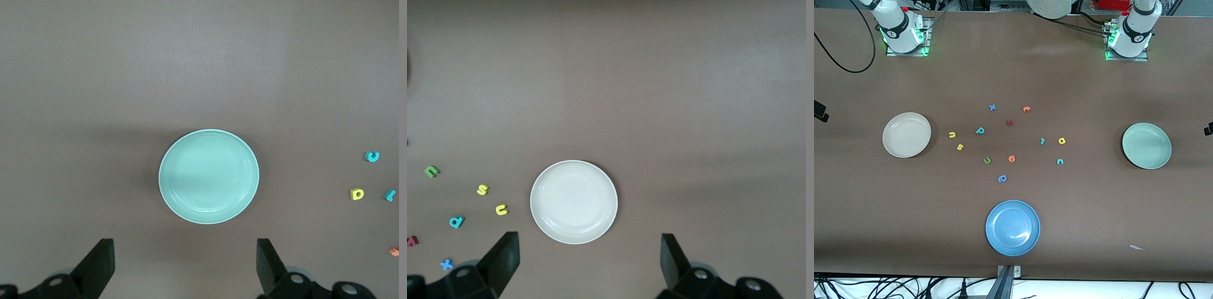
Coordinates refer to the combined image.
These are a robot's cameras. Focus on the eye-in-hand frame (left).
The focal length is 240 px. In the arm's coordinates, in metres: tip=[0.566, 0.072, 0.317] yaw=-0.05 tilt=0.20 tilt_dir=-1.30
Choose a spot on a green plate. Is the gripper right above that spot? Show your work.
Green plate: at (208, 175)
Spot straight below the gripper: (185, 140)
Error right in the image ≈ 0.046 m
Error up in the image ≈ -0.079 m
Image right, in the arm's axes = (cos(yaw), sin(yaw)) = (cos(-0.05), sin(-0.05)) = (0.999, -0.050)
Image up, in the arm's axes = (-sin(yaw), cos(yaw)) = (0.050, 0.999)
Move = error right × image right + error up × image up = 0.046 × (0.999, -0.050) + (-0.079) × (0.050, 0.999) = (0.042, -0.081) m
Target = tip + move = (0.566, 0.072) + (0.042, -0.081) = (0.608, -0.009) m
Length of the move = √(0.042² + (-0.081)²) = 0.091 m
Lined up (within 0.02 m)? 0.091 ≥ 0.02, so no
